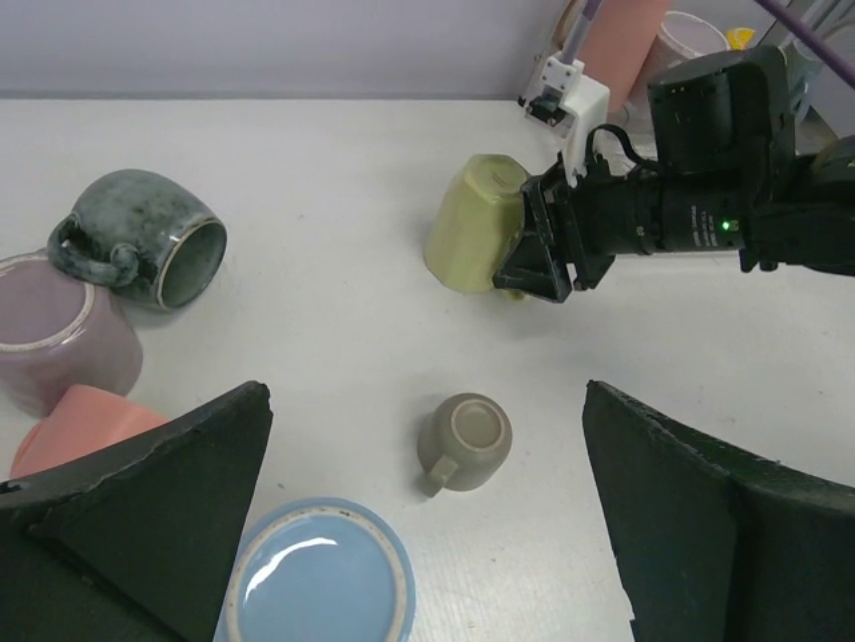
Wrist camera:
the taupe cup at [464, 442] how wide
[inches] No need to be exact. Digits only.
3
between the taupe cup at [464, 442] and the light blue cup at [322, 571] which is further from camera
taupe cup
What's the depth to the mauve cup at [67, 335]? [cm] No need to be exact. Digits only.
31
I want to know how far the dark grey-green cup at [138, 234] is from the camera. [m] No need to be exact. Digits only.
0.35
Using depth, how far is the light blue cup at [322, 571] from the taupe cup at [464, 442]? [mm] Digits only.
131
